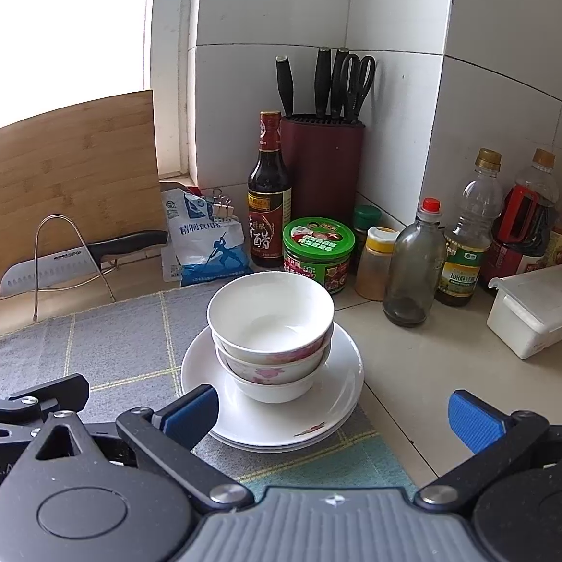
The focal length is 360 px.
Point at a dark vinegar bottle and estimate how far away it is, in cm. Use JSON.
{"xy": [268, 181], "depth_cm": 49.5}
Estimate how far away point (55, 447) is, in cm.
6.2
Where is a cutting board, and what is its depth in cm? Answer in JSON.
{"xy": [84, 161], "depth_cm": 39.9}
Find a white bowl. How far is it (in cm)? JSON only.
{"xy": [268, 317], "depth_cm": 34.7}
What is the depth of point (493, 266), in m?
0.543
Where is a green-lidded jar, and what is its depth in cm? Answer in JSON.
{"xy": [318, 245], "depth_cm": 48.7}
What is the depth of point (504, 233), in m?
0.506
